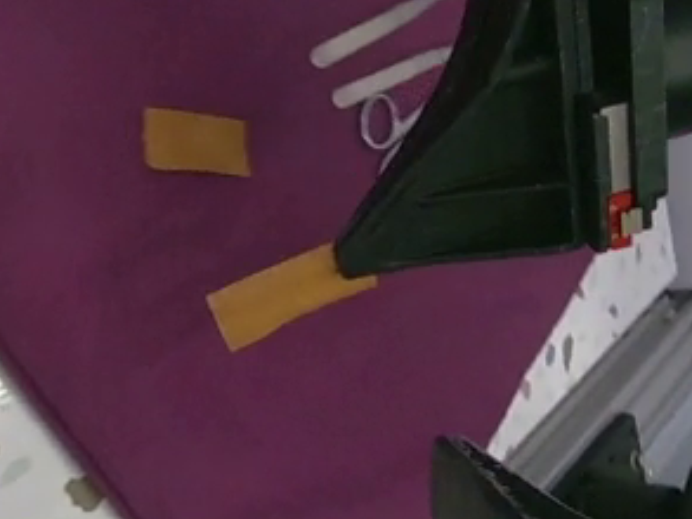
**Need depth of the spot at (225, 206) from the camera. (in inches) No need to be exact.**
16 inches

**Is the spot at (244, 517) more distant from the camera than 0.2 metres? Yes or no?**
yes

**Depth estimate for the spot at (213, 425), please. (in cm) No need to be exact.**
39 centimetres

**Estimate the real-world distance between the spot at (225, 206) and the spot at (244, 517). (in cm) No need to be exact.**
14 centimetres

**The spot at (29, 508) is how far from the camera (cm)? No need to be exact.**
32 centimetres

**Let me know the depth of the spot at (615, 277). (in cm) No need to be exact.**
72 centimetres

